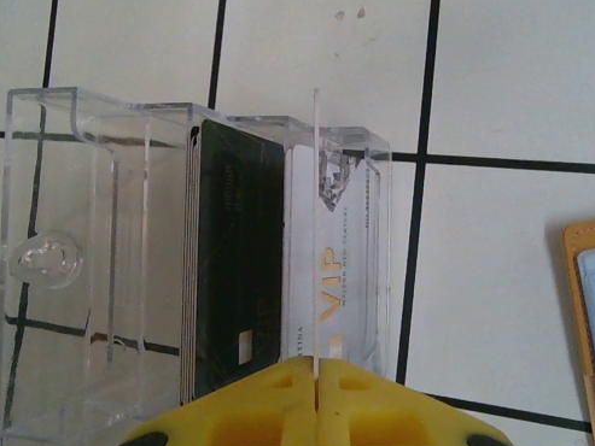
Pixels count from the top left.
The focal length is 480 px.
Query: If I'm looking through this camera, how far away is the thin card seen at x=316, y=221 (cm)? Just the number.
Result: 17
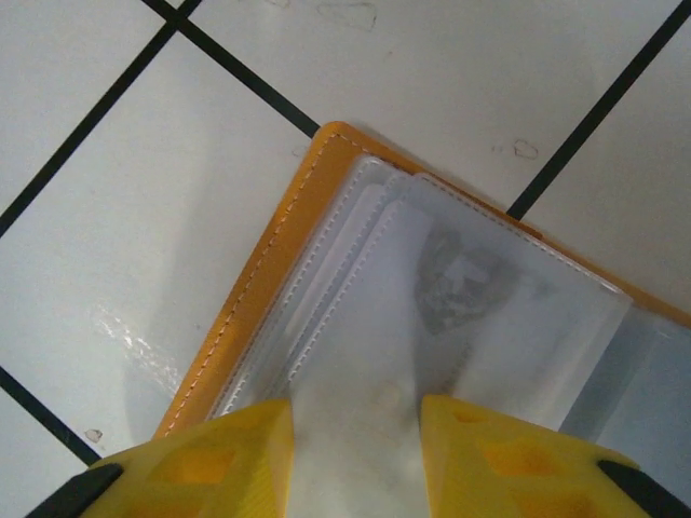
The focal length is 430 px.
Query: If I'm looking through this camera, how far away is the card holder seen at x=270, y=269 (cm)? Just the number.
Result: 11
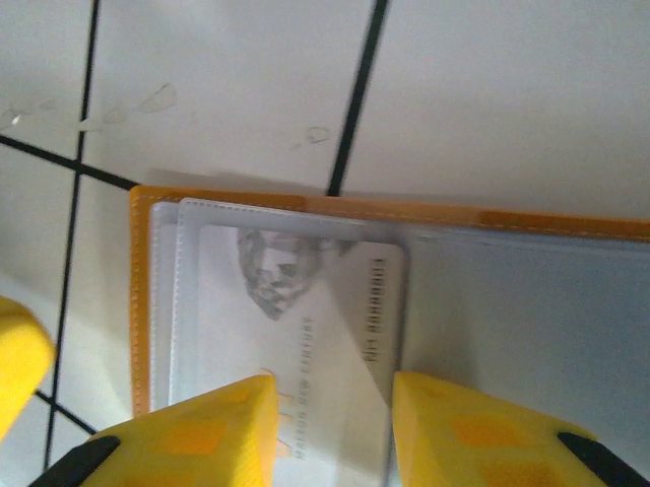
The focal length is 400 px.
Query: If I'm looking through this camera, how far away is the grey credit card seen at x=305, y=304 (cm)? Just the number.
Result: 10
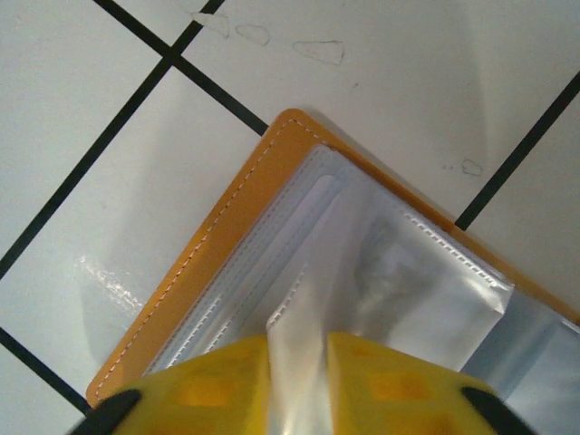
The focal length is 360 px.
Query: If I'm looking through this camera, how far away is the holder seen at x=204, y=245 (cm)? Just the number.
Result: 11
